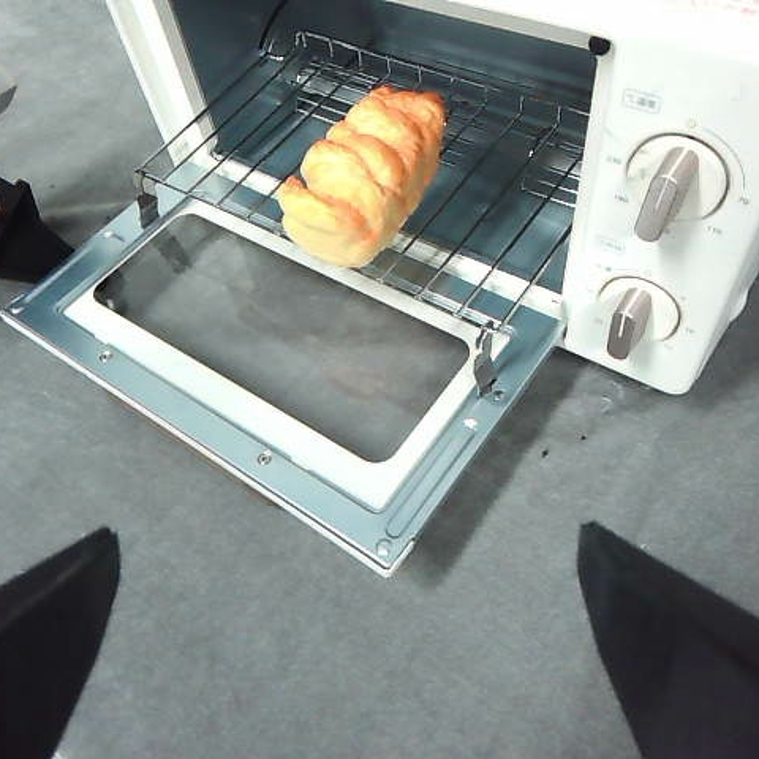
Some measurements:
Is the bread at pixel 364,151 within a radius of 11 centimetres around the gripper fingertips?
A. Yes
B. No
B
